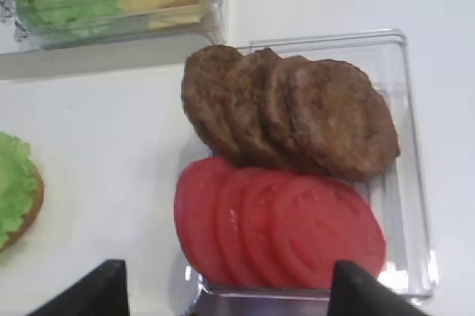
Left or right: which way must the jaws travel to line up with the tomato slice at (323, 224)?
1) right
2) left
1
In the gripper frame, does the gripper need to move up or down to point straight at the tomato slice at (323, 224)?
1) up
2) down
2
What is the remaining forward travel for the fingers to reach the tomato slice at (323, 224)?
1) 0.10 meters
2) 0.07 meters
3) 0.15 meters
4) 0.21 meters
3
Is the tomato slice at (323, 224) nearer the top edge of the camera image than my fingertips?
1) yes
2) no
1
